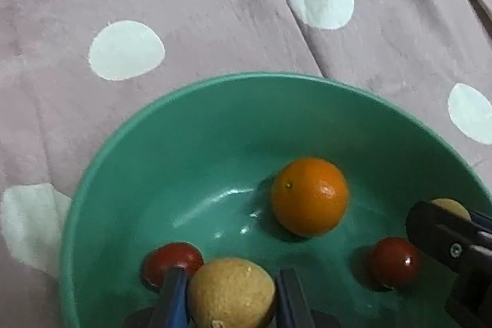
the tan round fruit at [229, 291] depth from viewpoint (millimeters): 105
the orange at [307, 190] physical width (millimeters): 43
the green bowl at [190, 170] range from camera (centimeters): 21
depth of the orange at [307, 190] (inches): 8
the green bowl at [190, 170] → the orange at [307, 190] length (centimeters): 6
